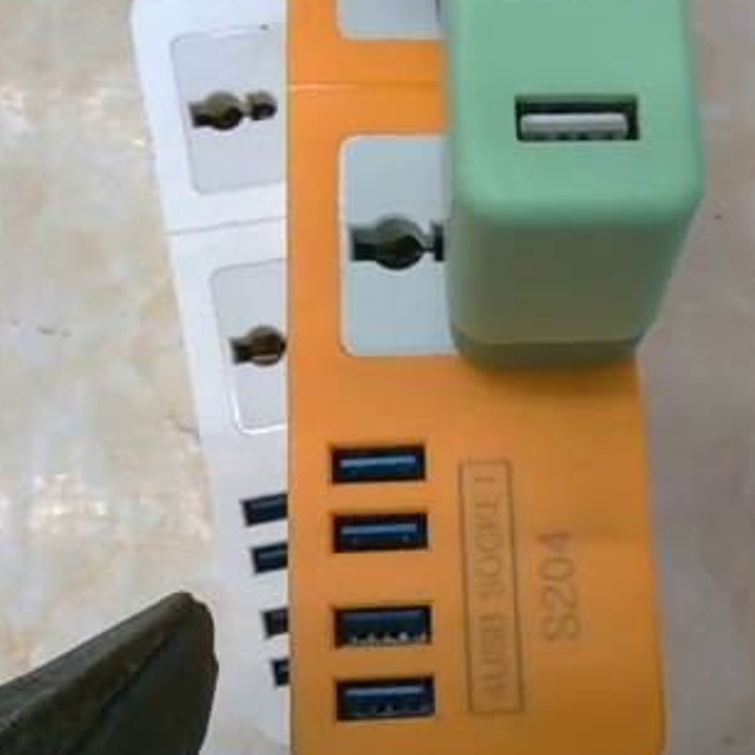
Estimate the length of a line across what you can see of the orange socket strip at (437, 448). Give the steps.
Real span ≈ 4.6 cm
Edge pixels: (292, 454), (643, 440)
Span in pixels = √((643 - 292)² + (454 - 440)²) = 351 px
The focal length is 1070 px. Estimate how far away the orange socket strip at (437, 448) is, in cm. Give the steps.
Distance from the camera = focal length · real span / span in pixels = 1070 · 4.6 / 351 = 14.0 cm
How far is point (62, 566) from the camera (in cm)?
22.9
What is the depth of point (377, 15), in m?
0.15
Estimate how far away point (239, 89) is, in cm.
21.5
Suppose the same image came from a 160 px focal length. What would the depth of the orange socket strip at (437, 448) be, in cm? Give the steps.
Distance from the camera = focal length · real span / span in pixels = 160 · 4.6 / 351 = 2.1 cm
